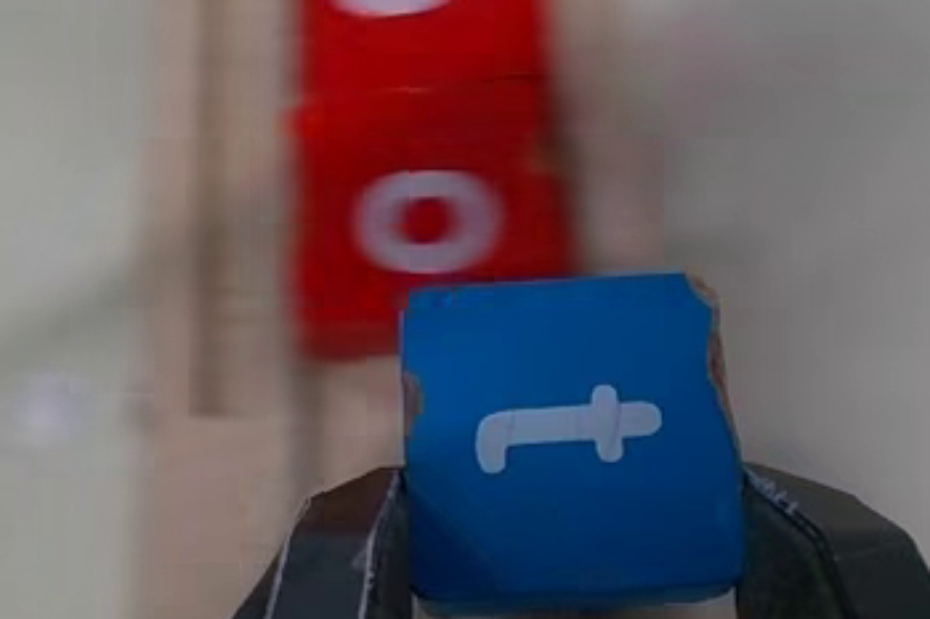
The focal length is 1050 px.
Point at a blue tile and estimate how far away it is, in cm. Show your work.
Location: (575, 468)
Opposite edges: (408, 454), (731, 434)
Apparent size = sqrt((731 - 408)^2 + (454 - 434)^2) = 324 px
Physical size: about 2.9 cm
Distance = focal length * physical size / apparent size = 1050 * 2.9 / 324 = 9.4 cm
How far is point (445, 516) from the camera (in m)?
0.093
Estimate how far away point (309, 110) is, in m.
0.132
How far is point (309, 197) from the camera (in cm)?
12.8
